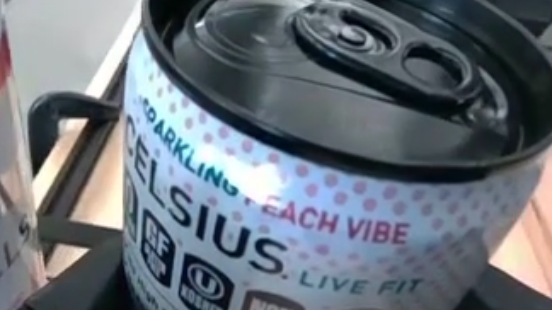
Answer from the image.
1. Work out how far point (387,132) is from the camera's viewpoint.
approx. 6.7 cm
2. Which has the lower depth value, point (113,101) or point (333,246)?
point (333,246)
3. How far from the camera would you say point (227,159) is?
approx. 5.8 cm
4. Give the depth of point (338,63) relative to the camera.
approx. 7.3 cm
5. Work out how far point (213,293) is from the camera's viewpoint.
approx. 6.9 cm
